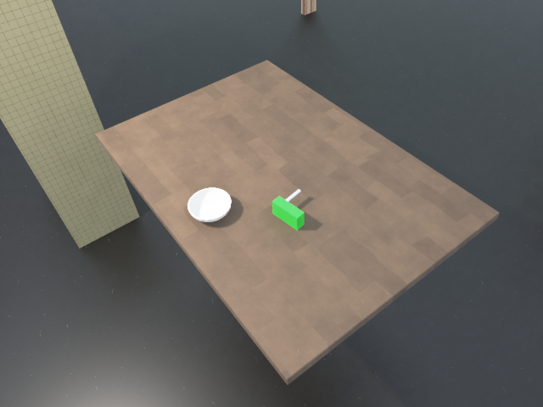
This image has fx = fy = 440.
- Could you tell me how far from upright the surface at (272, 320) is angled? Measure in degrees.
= 90
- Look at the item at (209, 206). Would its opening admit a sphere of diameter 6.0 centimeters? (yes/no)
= yes
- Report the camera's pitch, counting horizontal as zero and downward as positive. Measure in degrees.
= 48
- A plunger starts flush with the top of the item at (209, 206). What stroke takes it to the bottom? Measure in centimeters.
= 3.0
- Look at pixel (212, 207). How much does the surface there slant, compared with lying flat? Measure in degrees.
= 0
